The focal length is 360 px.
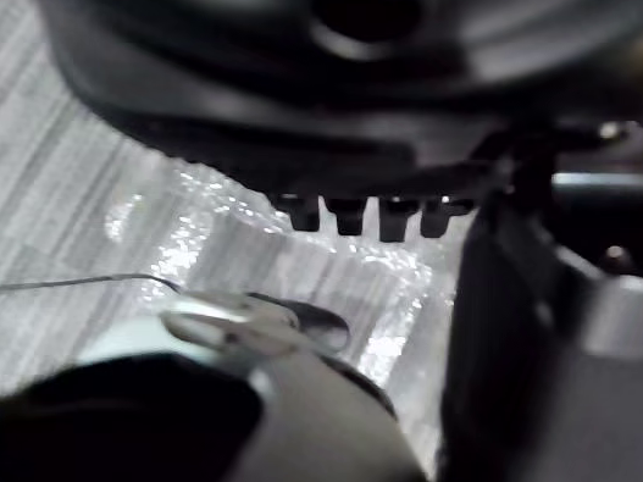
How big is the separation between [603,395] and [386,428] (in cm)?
5.6

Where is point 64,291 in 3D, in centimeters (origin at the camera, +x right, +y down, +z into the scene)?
(-41.2, 8.4, 63.6)

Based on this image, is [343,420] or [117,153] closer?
[343,420]

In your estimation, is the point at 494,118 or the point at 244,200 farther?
the point at 244,200

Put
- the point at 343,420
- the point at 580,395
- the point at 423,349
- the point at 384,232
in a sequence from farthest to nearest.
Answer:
1. the point at 423,349
2. the point at 384,232
3. the point at 343,420
4. the point at 580,395

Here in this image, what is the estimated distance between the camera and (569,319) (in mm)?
39

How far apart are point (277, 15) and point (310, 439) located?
0.089 meters

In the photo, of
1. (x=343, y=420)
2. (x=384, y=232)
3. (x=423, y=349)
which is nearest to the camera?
(x=343, y=420)

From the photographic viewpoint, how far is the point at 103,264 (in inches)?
25.23

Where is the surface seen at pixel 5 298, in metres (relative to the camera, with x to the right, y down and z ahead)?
(-0.507, 0.096, 0.642)

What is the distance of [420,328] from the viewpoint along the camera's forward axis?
0.593 metres

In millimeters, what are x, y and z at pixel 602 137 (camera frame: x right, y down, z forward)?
(37, -14, 46)

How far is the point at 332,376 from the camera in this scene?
0.326ft

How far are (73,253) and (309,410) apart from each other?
2.260ft

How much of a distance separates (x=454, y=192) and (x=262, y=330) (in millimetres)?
88

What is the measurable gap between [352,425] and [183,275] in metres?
0.587

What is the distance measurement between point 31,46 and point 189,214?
0.389 metres

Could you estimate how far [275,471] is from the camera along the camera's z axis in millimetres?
84

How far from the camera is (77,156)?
2.171 ft

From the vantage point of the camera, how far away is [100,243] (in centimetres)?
64.4

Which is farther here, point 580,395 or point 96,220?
point 96,220

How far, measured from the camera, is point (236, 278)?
0.621 m

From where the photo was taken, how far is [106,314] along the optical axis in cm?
62.7
